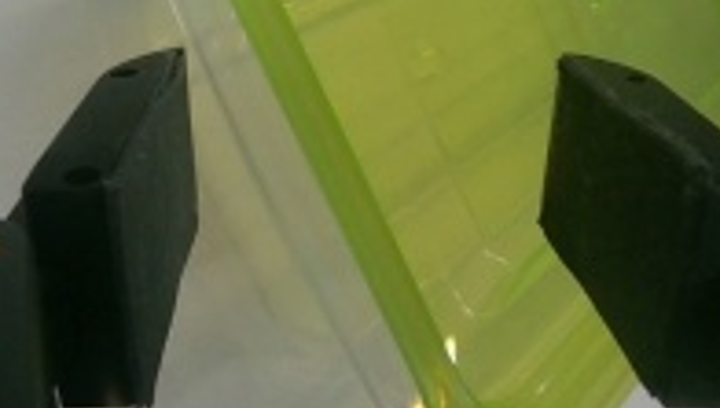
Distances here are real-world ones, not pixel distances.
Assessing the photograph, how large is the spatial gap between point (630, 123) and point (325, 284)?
0.076m

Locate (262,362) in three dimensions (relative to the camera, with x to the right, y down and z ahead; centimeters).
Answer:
(-1.7, 2.8, 14.3)

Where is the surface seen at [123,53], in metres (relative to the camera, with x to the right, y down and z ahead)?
(-0.041, -0.026, 0.134)

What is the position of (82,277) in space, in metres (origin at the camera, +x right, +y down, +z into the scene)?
(-0.025, 0.007, 0.072)

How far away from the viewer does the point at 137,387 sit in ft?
0.248

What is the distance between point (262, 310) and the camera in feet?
0.475

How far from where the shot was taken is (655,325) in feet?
0.269

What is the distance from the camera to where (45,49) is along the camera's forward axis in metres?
0.126

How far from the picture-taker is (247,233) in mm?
146

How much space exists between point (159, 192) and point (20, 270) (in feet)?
0.075

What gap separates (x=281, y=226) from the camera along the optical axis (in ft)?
0.479

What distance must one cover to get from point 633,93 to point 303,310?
79 millimetres

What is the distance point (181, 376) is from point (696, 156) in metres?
0.089

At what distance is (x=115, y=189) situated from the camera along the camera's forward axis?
2.75 inches

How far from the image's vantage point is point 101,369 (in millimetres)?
75

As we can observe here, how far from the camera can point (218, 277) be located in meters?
0.140

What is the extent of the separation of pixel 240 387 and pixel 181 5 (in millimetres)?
68

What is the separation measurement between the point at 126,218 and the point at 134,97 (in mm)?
20
